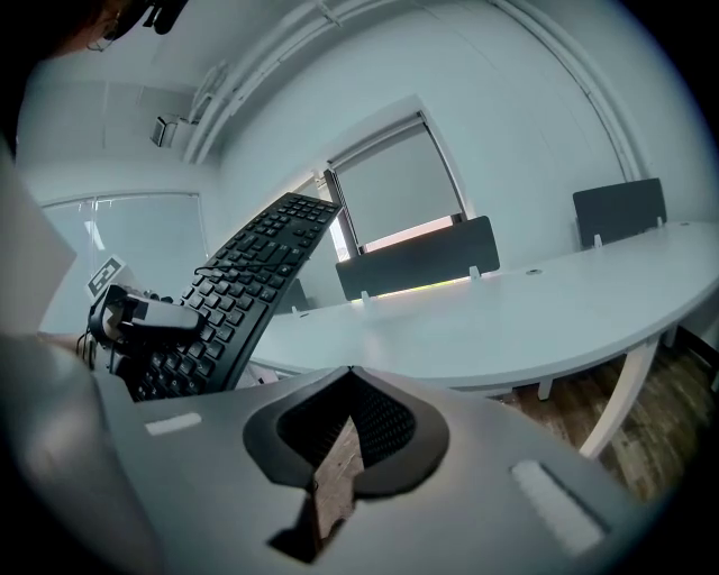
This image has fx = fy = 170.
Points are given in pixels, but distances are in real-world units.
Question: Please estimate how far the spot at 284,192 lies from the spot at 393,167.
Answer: 0.903 meters

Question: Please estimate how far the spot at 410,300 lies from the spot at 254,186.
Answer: 1.625 meters

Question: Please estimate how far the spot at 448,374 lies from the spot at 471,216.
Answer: 0.839 meters

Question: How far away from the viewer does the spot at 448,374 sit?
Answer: 0.236 meters

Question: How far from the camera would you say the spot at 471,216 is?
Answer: 0.746 meters

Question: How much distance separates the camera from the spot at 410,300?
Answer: 0.679 meters

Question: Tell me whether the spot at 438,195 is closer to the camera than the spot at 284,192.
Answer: yes

